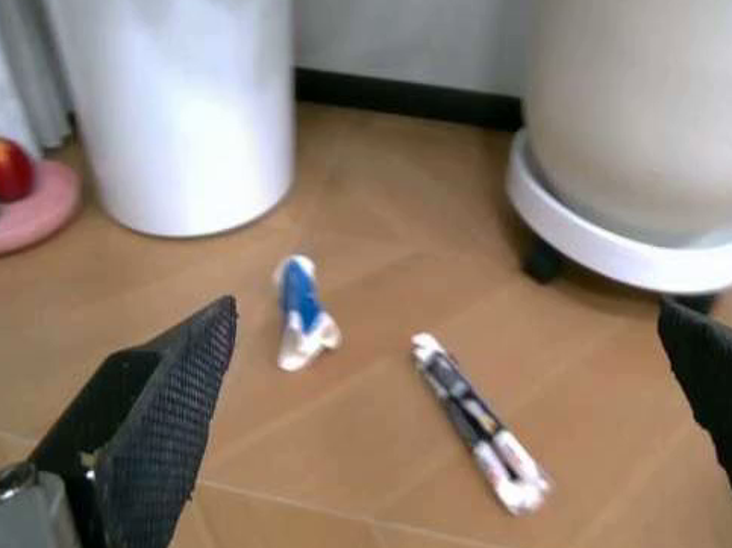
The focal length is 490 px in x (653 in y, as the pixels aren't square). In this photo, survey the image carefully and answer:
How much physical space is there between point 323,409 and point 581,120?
440mm

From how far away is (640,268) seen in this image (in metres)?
0.643

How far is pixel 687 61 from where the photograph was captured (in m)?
0.533

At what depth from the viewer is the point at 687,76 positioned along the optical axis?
539mm

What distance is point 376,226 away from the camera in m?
0.854

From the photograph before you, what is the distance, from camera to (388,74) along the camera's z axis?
1.160 metres

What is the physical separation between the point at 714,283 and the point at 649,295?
0.350 feet

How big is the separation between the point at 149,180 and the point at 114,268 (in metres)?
0.114

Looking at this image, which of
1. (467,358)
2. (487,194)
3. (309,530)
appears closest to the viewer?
(309,530)

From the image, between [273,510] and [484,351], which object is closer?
[273,510]

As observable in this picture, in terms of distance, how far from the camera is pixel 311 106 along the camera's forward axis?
3.894 feet

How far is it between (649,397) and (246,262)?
0.601 meters

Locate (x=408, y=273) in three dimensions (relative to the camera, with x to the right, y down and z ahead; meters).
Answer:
(0.068, 0.000, 0.769)

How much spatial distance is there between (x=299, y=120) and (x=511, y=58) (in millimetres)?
490

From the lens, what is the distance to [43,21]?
3.114 ft

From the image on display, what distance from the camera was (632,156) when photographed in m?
0.601

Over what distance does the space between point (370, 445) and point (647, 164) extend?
43.5cm

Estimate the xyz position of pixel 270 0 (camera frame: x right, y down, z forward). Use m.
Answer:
(-0.142, -0.307, 0.750)

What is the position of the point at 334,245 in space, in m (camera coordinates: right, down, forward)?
(-0.052, -0.034, 0.815)

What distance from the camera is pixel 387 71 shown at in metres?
1.159

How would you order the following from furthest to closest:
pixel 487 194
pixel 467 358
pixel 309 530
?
pixel 487 194 > pixel 467 358 > pixel 309 530

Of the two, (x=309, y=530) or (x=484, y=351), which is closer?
(x=309, y=530)

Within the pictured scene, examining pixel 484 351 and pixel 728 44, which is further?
pixel 484 351
